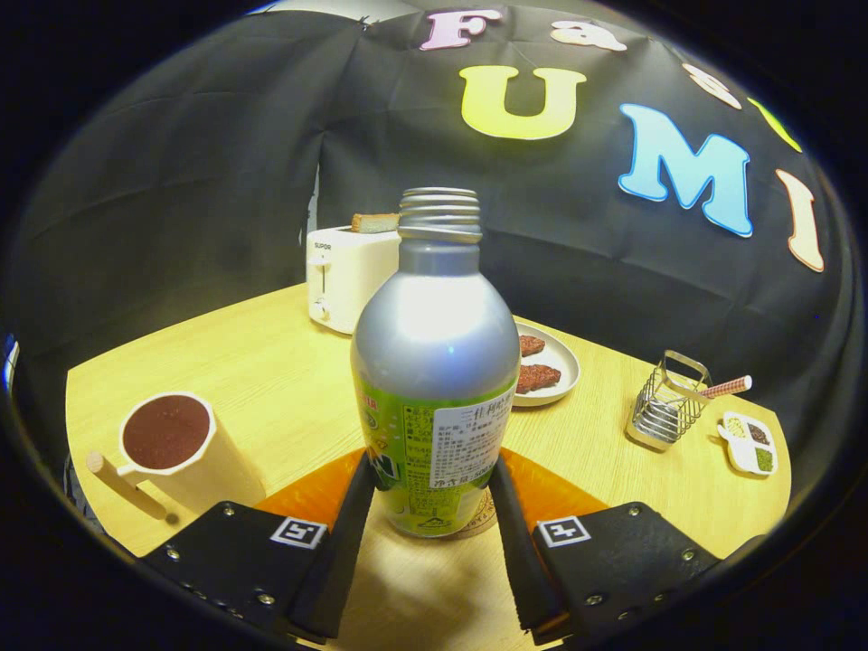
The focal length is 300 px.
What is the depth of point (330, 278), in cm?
41.1
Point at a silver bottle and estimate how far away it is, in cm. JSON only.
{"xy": [434, 362], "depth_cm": 8.1}
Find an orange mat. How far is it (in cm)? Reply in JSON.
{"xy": [298, 495], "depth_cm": 9.1}
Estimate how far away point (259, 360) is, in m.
0.381
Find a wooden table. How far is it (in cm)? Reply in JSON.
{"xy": [253, 362], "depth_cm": 37.6}
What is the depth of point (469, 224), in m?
0.084
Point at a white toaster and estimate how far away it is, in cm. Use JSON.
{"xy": [345, 270], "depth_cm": 39.5}
